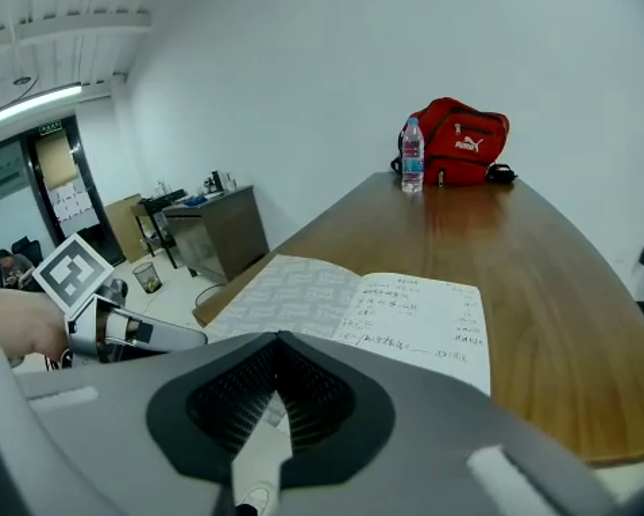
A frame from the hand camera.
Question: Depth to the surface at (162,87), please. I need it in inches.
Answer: Looks like 48.5 inches.

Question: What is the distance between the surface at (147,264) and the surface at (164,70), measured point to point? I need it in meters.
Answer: 2.029 meters

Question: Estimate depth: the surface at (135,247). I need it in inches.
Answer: I'd estimate 96.2 inches.

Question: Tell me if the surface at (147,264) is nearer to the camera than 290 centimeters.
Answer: Yep

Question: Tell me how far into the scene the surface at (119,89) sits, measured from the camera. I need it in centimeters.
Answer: That's 146.2 centimeters.

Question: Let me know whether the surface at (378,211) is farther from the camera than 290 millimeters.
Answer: Yep

